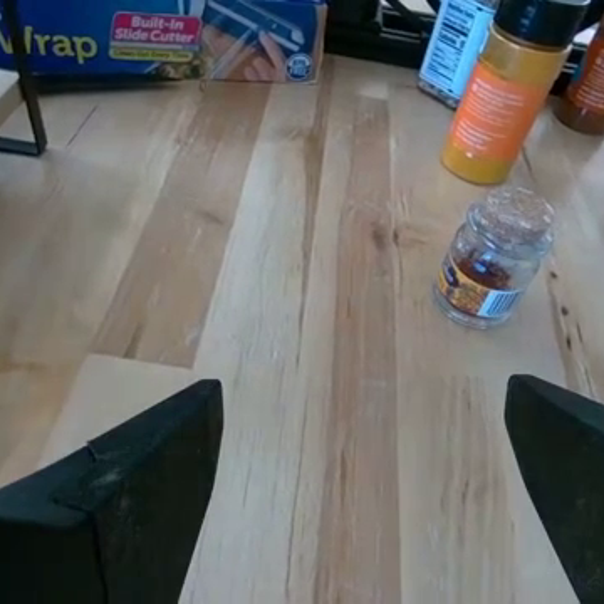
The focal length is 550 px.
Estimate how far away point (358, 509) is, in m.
0.198
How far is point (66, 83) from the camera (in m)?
0.360
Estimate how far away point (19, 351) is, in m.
0.221
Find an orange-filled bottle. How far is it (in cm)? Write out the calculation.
Position in the image: (497, 123)
Endpoints: (475, 68), (546, 98)
Span in the image = √((546 − 475)² + (98 − 68)²) = 77 px
Real span ≈ 4.4 cm
Distance = focal length × real span ÷ span in the image = 550 × 4.4 ÷ 77 = 31.4 cm
